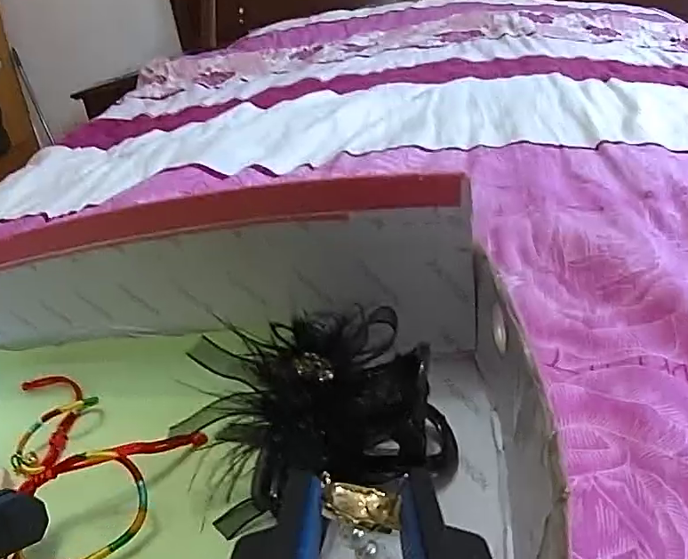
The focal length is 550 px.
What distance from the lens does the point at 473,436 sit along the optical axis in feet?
0.587

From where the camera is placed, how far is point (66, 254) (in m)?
0.213

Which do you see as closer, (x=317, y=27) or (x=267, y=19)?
(x=317, y=27)

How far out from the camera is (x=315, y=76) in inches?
34.99

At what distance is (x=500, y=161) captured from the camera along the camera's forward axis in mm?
397

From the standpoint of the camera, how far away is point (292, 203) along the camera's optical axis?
0.606 ft

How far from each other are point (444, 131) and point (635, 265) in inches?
11.52

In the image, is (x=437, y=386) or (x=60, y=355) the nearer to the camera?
(x=437, y=386)

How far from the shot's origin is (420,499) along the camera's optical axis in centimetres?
10.2

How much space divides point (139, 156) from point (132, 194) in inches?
8.50

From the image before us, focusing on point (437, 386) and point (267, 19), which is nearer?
point (437, 386)

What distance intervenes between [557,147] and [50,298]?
38.4 centimetres

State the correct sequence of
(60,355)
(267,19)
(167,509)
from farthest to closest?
1. (267,19)
2. (60,355)
3. (167,509)

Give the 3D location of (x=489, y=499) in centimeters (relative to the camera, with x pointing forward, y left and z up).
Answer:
(15.5, -4.5, -6.7)

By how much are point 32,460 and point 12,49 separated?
98.47 inches

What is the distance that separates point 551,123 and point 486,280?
36.4 cm

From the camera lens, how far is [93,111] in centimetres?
173.3

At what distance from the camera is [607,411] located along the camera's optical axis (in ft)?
0.568

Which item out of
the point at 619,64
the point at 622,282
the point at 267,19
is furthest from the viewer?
the point at 267,19

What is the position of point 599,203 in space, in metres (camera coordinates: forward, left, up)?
(0.306, -0.155, 0.050)

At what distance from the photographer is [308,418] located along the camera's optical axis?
6.25 inches

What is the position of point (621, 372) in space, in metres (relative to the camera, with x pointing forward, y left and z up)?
(0.186, -0.105, -0.033)

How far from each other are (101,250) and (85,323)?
0.161 feet
